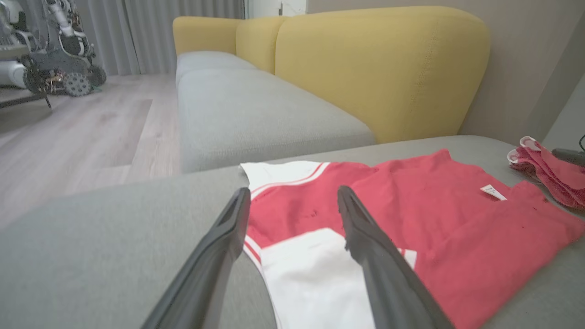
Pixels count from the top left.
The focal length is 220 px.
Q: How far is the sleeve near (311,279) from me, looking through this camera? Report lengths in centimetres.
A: About 19.7 cm
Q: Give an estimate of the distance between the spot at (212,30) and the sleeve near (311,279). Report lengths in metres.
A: About 2.729 m
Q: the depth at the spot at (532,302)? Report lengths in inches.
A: About 7.9 in
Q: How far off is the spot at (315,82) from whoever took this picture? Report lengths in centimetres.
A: About 104.2 cm
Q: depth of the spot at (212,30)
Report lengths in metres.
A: About 2.260 m
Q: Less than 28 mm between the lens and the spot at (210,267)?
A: No
